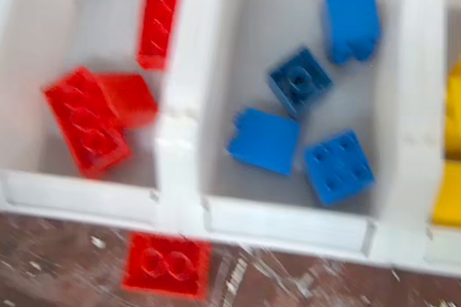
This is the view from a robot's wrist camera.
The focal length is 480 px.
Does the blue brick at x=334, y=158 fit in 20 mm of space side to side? no
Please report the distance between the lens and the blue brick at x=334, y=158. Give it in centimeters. 27.0 cm
